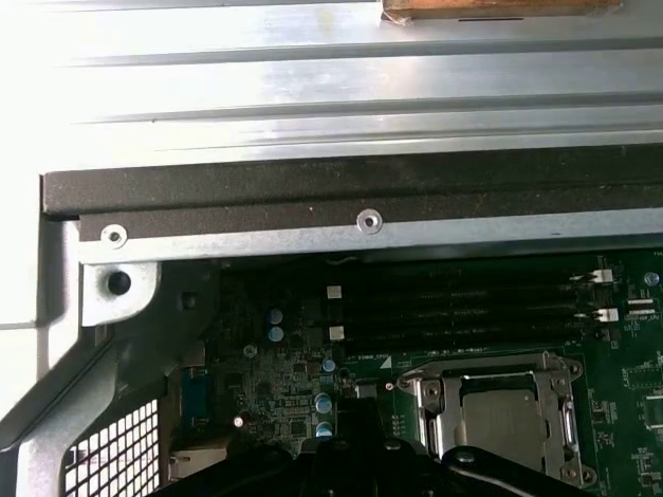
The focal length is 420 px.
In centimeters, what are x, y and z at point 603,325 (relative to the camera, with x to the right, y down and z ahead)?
(14.3, 4.0, 21.7)

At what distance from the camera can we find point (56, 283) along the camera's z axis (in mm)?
81

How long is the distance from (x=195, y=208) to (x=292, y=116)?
19.9 centimetres

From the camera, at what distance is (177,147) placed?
0.263 meters

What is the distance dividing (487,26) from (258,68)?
0.504 feet

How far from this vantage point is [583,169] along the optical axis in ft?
0.277

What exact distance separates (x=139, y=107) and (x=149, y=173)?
0.712 feet

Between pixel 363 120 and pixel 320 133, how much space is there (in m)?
0.029

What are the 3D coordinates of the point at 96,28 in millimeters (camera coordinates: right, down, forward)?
(-152, -143, 270)

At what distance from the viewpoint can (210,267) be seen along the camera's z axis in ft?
0.554

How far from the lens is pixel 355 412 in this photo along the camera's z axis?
0.438ft

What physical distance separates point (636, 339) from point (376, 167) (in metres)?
0.229

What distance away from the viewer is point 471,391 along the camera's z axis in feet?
0.715

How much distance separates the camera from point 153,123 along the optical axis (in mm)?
265

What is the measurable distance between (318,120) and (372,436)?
0.202 metres

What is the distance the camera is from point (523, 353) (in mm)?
226

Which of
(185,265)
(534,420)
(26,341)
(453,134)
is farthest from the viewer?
(453,134)

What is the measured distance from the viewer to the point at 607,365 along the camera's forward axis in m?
0.228

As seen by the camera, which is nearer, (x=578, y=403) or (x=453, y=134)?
(x=578, y=403)

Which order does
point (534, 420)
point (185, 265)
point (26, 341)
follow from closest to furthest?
point (26, 341) < point (185, 265) < point (534, 420)

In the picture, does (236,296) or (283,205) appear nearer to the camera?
(283,205)

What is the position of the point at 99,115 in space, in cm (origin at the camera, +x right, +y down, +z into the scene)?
(-14.7, -8.4, 26.4)

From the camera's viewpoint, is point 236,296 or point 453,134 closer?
point 236,296
